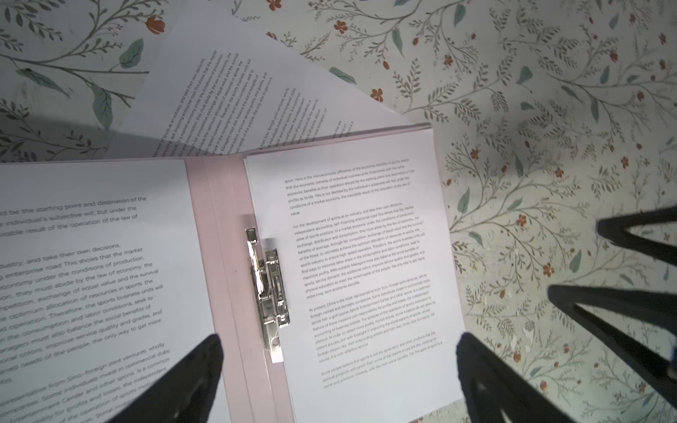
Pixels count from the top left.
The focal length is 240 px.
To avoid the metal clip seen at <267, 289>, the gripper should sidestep right.
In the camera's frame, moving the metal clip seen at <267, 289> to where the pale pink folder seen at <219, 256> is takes 0.04 metres to the left, 0.03 metres up and 0.01 metres back.
